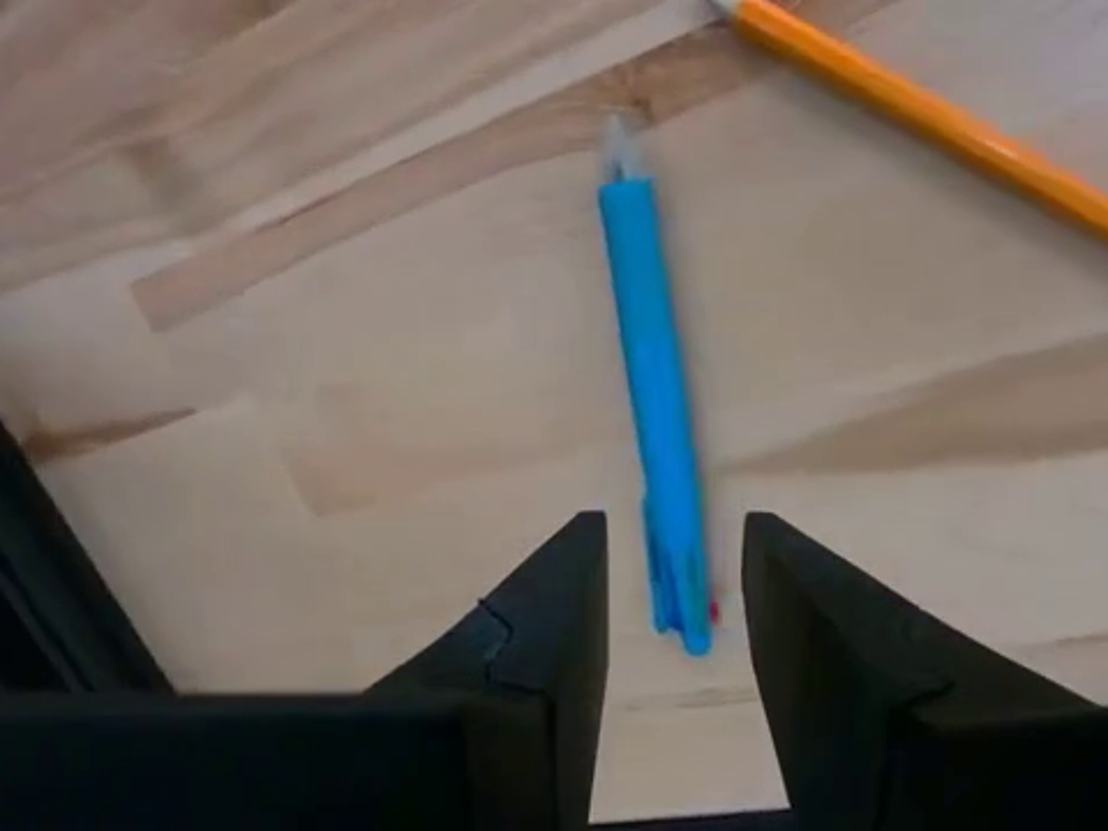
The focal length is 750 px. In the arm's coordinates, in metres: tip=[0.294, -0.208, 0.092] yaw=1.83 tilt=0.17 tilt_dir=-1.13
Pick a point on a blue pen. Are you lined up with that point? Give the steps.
Blue pen: at (654, 388)
Where the gripper would land: (716, 363)
Offset right in the picture ≈ -0.016 m
Offset up in the picture ≈ -0.004 m
Picture right, in the arm's axes = (cos(yaw), sin(yaw)) = (cos(1.83), sin(1.83)) = (-0.256, 0.967)
Picture up, in the arm's axes = (-sin(yaw), cos(yaw)) = (-0.967, -0.256)
Move = offset right · picture right + offset up · picture up = -0.016 · (-0.256, 0.967) + (-0.004) · (-0.967, -0.256) = (0.008, -0.014) m
Target = tip + move = (0.294, -0.208) + (0.008, -0.014) = (0.302, -0.222) m
Distance to move = √(0.008² + (-0.014)²) = 0.016 m
Lined up (within 0.02 m)? 0.016 < 0.02, so yes
